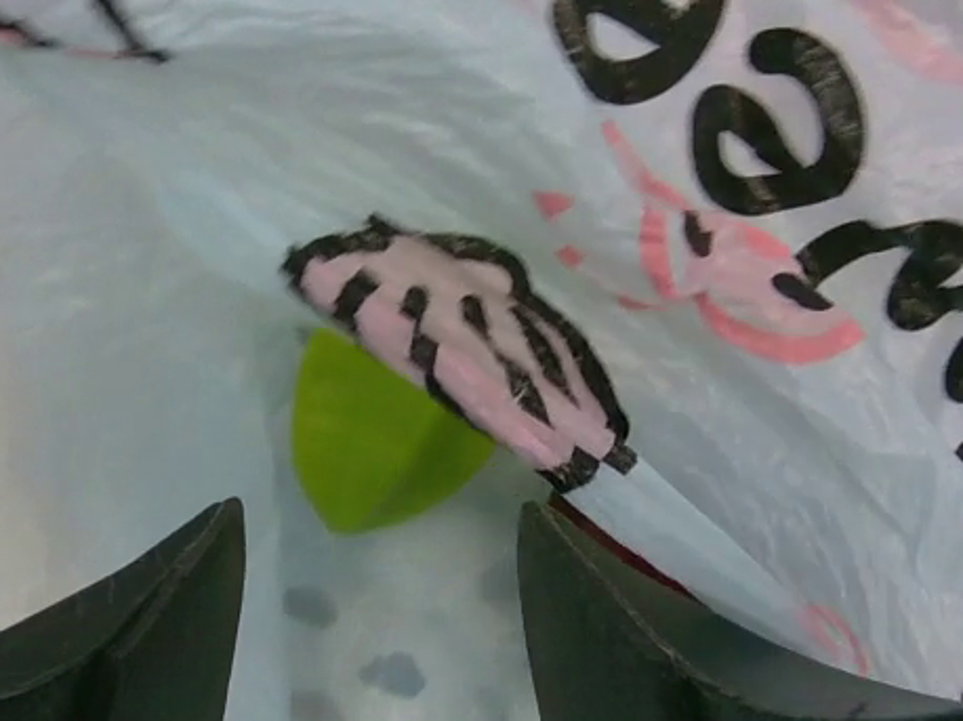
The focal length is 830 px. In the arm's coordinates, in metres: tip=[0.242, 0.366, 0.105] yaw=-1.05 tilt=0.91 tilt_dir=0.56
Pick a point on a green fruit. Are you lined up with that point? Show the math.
Green fruit: at (366, 444)
Where the gripper would land if lowered vertically: (397, 503)
Offset right in the picture ≈ -0.008 m
Offset up in the picture ≈ 0.015 m
Picture right, in the arm's axes = (cos(yaw), sin(yaw)) = (cos(-1.05), sin(-1.05)) = (0.498, -0.867)
Picture up, in the arm's axes = (-sin(yaw), cos(yaw)) = (0.867, 0.498)
Move = offset right × picture right + offset up × picture up = -0.008 × (0.498, -0.867) + 0.015 × (0.867, 0.498) = (0.009, 0.014) m
New position = tip + move = (0.242, 0.366) + (0.009, 0.014) = (0.251, 0.380) m
Length of the move = √(0.009² + 0.014²) = 0.017 m
Lined up (within 0.02 m)? 0.017 < 0.02, so yes
